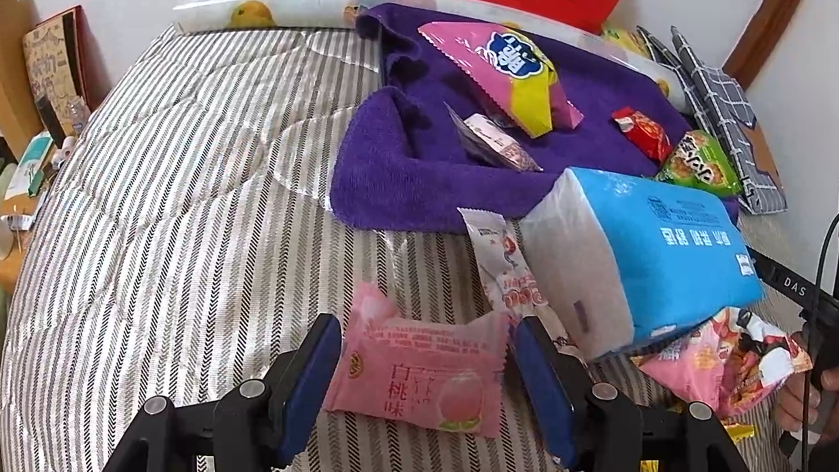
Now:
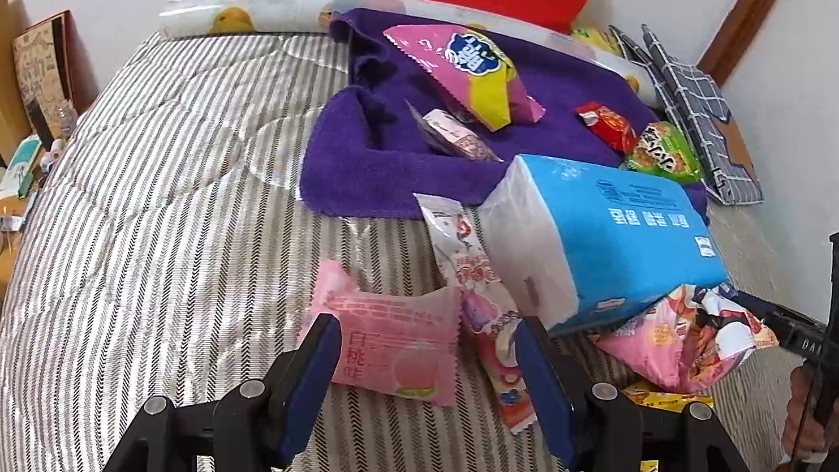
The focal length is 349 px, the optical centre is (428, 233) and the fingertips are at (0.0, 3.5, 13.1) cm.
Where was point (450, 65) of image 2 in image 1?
[490, 66]
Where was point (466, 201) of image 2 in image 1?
[508, 215]
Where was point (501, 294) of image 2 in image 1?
[549, 318]
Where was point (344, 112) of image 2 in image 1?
[379, 116]
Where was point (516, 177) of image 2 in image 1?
[565, 192]
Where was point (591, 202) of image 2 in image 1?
[643, 221]
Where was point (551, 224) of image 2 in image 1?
[606, 245]
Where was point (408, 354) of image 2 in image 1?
[453, 386]
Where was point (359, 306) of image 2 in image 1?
[401, 336]
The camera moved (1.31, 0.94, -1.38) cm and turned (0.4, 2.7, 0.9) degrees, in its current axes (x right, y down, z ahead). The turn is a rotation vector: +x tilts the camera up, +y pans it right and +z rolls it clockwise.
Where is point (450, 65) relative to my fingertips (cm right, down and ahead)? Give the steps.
Same point in image 1: (490, 66)
Lens distortion: too large to triangulate
Depth ≈ 21.4 cm
Right of the camera ≈ 1.5 cm
Down from the camera ≈ -11.2 cm
From the fingertips = (right, down, depth) − fingertips = (1.5, -11.2, 21.4) − (0.0, 3.5, 13.1) = (1.5, -14.7, 8.3) cm
Between the fingers? no
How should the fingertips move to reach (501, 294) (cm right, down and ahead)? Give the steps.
Same point in image 1: (549, 318)
Lens distortion: too large to triangulate
Depth ≈ 16.0 cm
Right of the camera = (x − centre x) × depth ÷ focal length = (501 − 428) × 16.0 ÷ 349 = 3.3 cm
Down from the camera = (y − centre y) × depth ÷ focal length = (294 − 233) × 16.0 ÷ 349 = 2.8 cm
From the fingertips = (right, down, depth) − fingertips = (3.3, 2.8, 16.0) − (0.0, 3.5, 13.1) = (3.3, -0.7, 2.9) cm
Between the fingers? no
